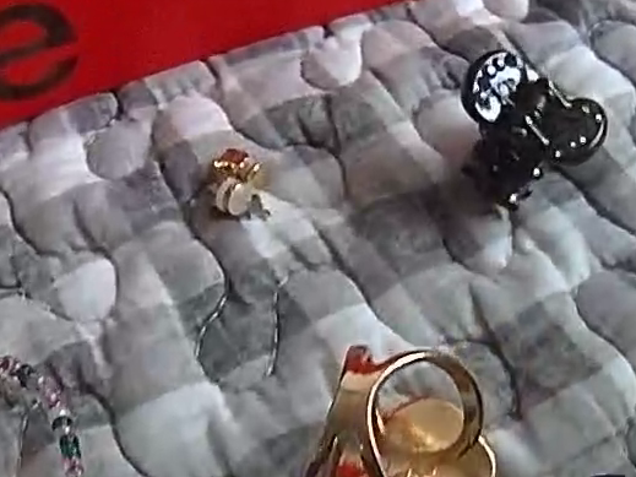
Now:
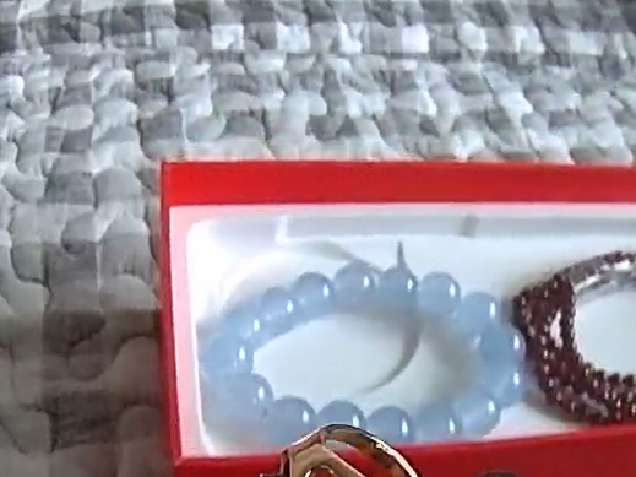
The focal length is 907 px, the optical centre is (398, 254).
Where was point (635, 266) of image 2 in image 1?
out of view
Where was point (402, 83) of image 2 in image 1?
out of view
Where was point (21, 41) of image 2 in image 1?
out of view
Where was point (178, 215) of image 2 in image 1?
out of view
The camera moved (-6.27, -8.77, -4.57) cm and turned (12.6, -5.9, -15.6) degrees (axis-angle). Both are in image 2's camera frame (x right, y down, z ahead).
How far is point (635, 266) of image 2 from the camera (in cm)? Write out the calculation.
Same point in image 1: out of view, so can't triangulate
Depth ≈ 25.8 cm
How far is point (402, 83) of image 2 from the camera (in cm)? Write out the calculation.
Same point in image 1: out of view, so can't triangulate
Depth ≈ 38.5 cm
